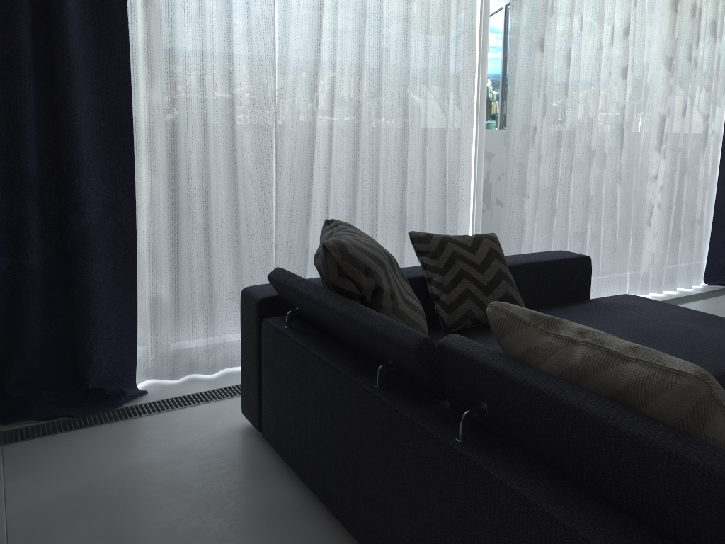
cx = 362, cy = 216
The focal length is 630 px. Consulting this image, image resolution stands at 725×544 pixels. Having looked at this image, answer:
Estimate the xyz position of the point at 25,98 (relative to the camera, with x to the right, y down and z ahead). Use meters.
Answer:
(-1.14, -0.40, 2.12)

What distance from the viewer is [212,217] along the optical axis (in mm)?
2590

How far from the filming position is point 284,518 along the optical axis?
1.69 m

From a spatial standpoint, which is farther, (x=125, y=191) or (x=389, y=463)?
(x=125, y=191)

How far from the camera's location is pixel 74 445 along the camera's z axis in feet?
6.78

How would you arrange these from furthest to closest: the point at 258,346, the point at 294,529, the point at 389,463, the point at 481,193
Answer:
the point at 481,193
the point at 258,346
the point at 294,529
the point at 389,463

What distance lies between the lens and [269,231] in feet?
8.97

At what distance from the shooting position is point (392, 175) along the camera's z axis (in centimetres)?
305

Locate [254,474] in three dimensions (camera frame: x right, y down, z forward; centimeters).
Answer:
(-33, 79, 190)

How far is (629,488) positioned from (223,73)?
6.90 ft

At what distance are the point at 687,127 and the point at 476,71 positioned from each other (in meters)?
1.73

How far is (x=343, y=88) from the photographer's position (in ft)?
9.43

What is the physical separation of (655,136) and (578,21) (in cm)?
97

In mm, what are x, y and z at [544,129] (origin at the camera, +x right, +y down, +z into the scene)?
(996, -473, 3431)

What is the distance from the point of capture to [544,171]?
353 cm

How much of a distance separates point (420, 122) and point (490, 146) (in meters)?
0.65

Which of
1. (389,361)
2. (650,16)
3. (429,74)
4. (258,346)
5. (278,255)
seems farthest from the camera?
(650,16)

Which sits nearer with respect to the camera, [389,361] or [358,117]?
[389,361]

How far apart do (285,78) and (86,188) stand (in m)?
0.93

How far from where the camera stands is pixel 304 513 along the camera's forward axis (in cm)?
171

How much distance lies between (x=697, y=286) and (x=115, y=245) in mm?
3934

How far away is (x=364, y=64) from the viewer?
290 cm

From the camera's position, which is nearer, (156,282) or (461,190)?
(156,282)
